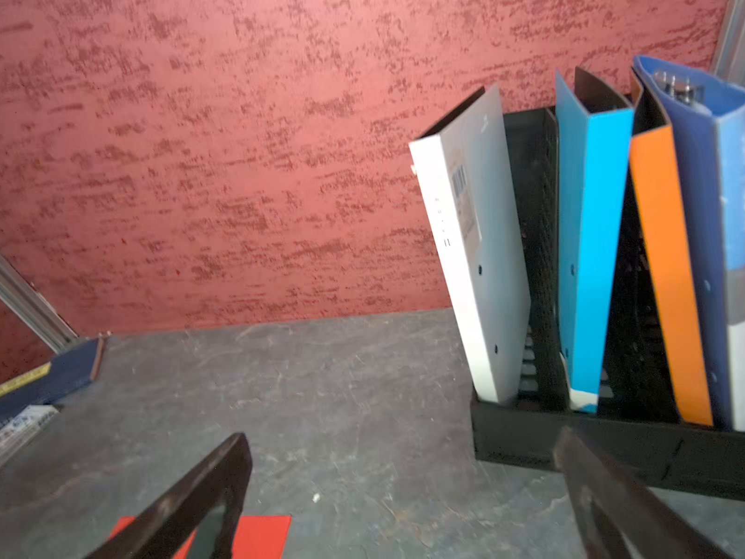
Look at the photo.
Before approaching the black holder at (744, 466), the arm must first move twenty-seven centimetres to the right and fifteen centimetres down.
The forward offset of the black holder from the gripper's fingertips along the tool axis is ten centimetres.
